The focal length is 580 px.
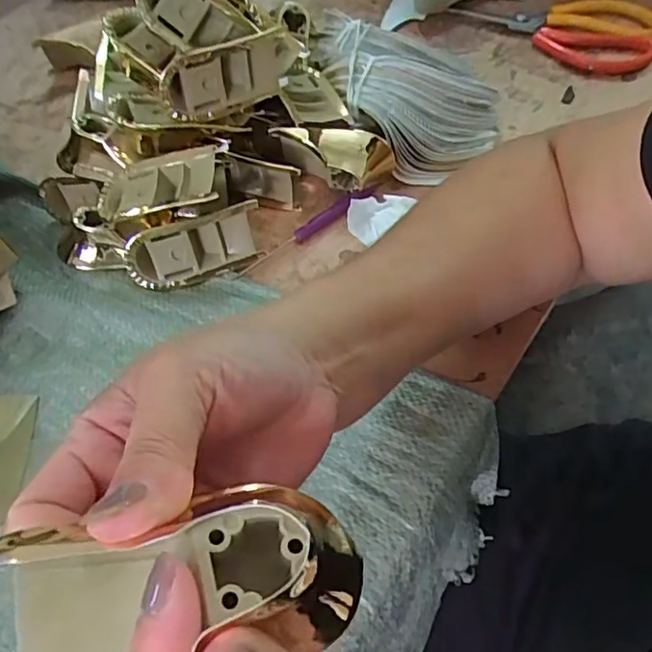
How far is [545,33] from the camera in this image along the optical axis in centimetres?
54.2

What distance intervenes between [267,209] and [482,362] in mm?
202

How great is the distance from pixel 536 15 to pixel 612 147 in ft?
1.06

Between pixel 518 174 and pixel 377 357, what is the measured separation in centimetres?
13.9

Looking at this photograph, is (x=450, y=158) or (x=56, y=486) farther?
(x=450, y=158)

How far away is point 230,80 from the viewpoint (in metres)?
0.41

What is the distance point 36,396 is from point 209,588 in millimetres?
277

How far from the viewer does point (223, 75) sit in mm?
398

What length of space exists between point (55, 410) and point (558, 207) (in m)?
0.32

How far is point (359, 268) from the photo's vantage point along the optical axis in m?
0.27

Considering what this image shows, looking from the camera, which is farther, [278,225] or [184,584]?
[278,225]

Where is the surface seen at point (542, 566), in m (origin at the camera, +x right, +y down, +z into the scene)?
(0.135, 0.150, 0.359)

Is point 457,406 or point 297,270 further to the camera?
point 297,270

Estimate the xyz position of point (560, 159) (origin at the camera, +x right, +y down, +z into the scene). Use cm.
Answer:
(13.3, -9.4, 32.9)

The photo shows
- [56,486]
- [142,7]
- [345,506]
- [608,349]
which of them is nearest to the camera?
[56,486]

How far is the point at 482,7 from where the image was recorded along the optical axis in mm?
578

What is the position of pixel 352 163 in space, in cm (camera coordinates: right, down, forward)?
(1.9, -11.5, 41.2)

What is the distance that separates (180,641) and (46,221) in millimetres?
396

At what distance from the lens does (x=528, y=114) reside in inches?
19.47

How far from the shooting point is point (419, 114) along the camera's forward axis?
435 mm

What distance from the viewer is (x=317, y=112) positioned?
426mm

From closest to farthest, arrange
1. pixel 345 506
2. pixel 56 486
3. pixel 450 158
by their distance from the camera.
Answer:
pixel 56 486 < pixel 345 506 < pixel 450 158

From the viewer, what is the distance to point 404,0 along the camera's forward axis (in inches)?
23.52
